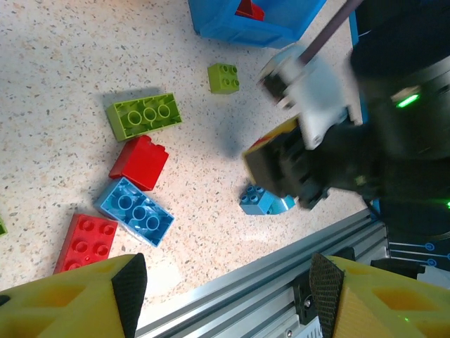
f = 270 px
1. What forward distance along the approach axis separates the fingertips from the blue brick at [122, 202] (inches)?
roughly 5.1 inches
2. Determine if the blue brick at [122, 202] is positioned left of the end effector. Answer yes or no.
yes
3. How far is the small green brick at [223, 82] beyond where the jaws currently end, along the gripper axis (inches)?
roughly 10.5 inches
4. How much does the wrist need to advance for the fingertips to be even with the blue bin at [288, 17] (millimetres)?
roughly 357 millimetres
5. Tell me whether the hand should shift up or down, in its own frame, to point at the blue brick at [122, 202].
down
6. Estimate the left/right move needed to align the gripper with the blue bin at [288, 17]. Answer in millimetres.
right: 79 millimetres
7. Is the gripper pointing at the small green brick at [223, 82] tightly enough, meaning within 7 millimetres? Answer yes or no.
no
